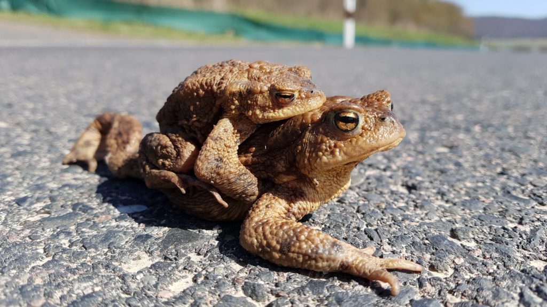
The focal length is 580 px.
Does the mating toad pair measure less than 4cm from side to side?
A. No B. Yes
A.
